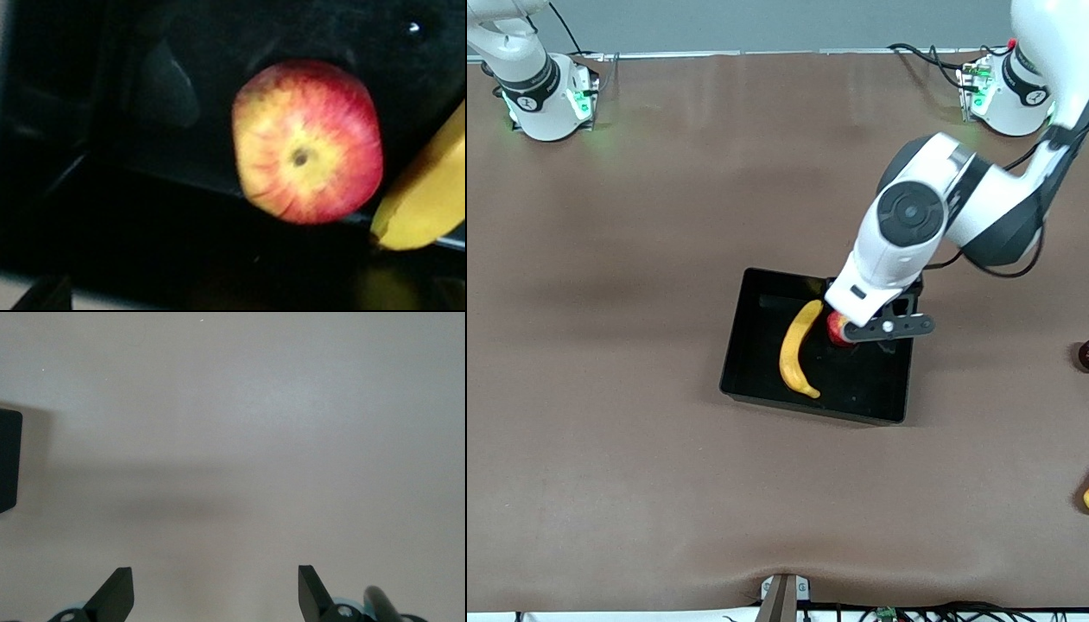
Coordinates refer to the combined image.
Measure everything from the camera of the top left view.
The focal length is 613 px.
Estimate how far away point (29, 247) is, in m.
0.26
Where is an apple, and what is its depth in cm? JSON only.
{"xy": [304, 142], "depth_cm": 25.5}
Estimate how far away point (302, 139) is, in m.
0.26
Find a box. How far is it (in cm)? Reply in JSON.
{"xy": [66, 11], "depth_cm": 25.9}
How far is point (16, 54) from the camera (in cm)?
22.6
